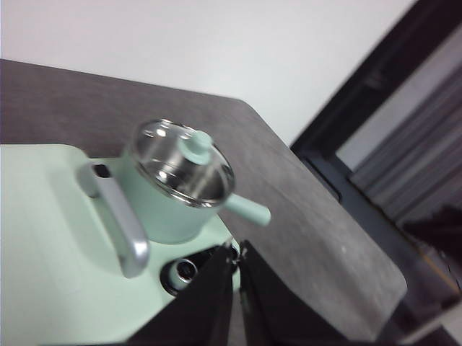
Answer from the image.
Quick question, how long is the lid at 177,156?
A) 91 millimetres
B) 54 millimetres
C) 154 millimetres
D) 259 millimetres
C) 154 millimetres
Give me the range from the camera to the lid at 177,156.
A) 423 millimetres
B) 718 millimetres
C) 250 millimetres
A) 423 millimetres
